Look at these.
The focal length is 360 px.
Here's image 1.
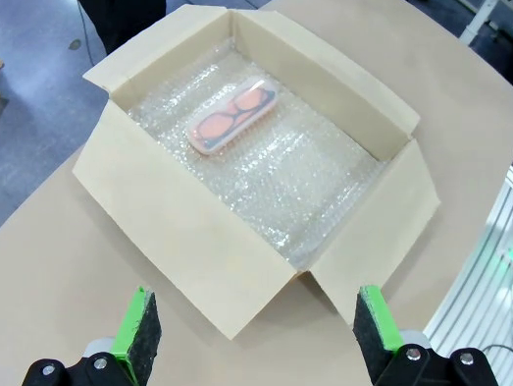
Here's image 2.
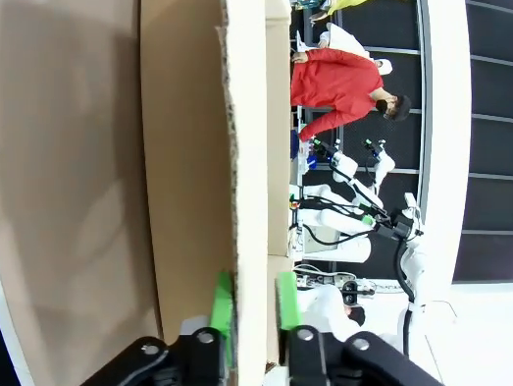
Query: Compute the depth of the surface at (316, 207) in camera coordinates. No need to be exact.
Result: approximately 248 centimeters
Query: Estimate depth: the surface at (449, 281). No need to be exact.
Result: approximately 482 centimeters
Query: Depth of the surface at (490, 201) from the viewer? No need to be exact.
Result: approximately 448 centimeters
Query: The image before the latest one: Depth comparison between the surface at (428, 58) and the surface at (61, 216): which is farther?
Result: the surface at (428, 58)
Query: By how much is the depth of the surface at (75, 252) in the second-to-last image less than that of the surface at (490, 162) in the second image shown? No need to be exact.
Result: 389 centimeters
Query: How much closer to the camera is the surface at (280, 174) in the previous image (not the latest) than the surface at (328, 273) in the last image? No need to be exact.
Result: 476 centimeters
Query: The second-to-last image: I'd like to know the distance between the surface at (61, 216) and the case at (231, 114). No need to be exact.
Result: approximately 31 centimeters
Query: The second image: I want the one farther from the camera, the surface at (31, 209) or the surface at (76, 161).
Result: the surface at (76, 161)
